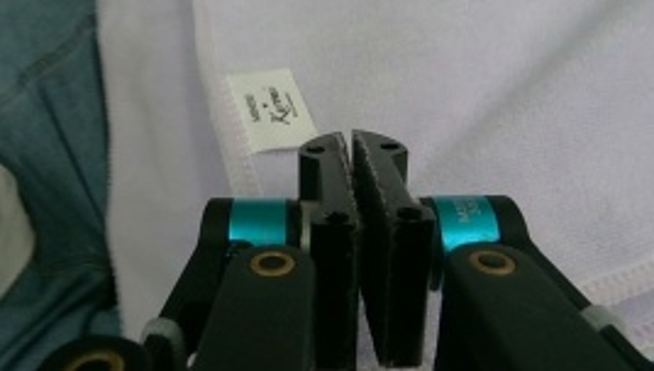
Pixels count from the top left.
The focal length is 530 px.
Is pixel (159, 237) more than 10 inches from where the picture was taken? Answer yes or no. no
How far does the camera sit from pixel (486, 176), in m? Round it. 0.18 metres
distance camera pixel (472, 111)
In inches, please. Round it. 7 inches
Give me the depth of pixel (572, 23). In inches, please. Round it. 8 inches
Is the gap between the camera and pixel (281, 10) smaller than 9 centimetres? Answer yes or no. no
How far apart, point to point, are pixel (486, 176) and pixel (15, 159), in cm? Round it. 27 centimetres
